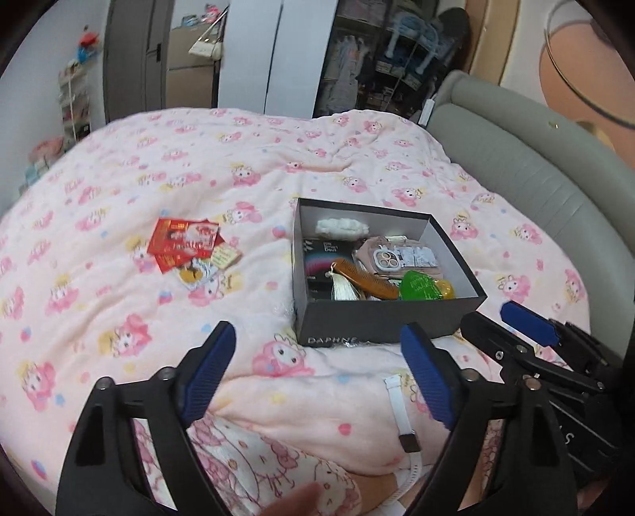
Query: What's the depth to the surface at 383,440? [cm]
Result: 21.9
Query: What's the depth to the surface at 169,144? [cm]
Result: 73.4
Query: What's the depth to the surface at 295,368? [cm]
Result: 29.4
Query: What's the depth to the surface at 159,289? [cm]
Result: 35.0
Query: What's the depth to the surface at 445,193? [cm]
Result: 61.4
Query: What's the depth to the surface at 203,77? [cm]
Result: 137.7
